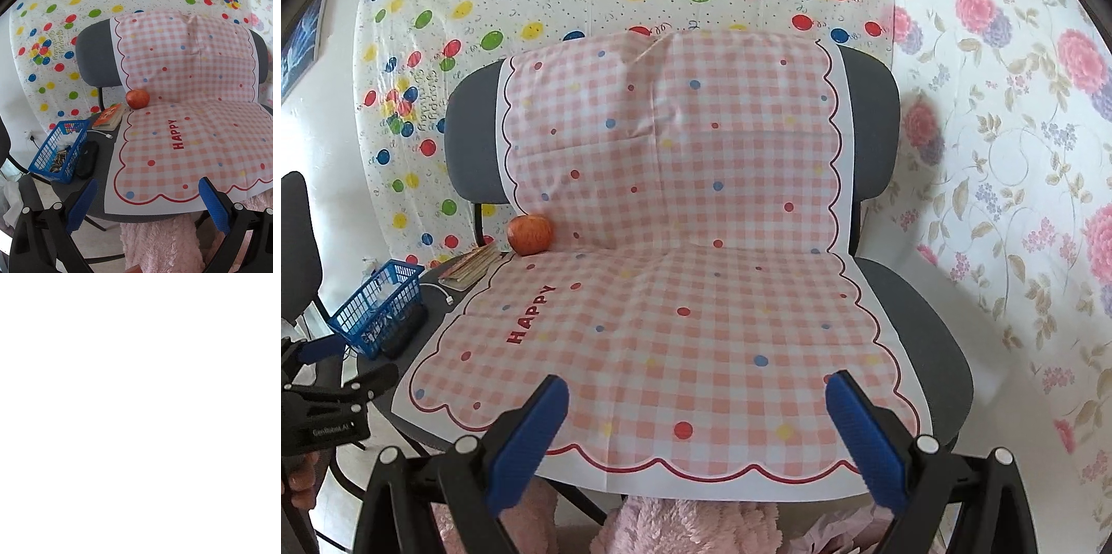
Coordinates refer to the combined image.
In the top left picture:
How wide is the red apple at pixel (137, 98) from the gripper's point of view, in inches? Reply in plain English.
The span of the red apple at pixel (137, 98) from edge to edge is 3.2 in.
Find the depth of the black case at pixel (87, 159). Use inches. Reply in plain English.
From where the picture was taken, the black case at pixel (87, 159) is about 10.1 in away.
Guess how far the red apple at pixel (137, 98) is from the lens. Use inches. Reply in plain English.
The distance from the camera to the red apple at pixel (137, 98) is 15.9 in.
